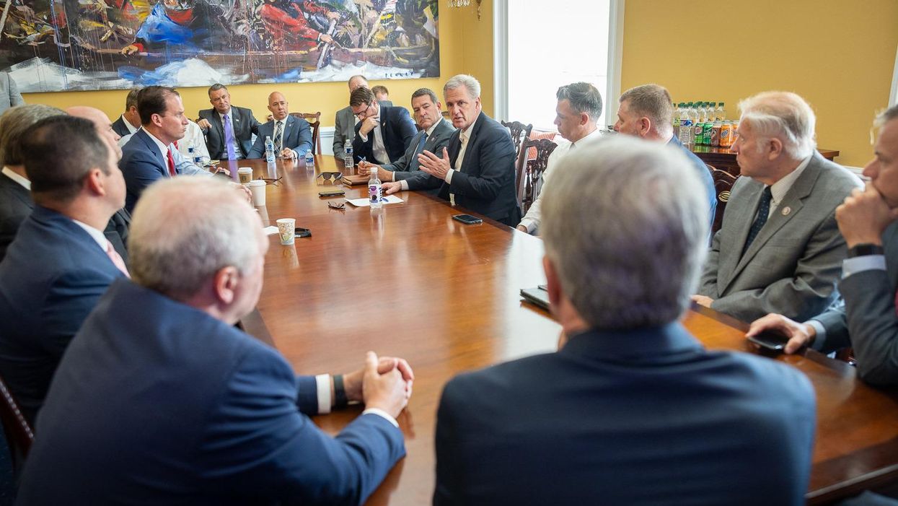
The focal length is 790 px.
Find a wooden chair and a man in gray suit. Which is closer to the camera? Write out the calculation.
Wooden chair: at (531, 171), depth ≈ 415.6 cm
Man in gray suit: at (777, 217), depth ≈ 222.5 cm
Depths: 222.5 < 415.6
Closer: man in gray suit
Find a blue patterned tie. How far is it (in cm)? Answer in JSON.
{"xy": [759, 217], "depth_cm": 231.9}
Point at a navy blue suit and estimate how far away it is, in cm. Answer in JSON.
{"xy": [480, 172], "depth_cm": 357.9}
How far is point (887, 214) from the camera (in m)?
1.841
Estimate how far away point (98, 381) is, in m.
1.473
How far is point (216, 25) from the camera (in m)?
5.734
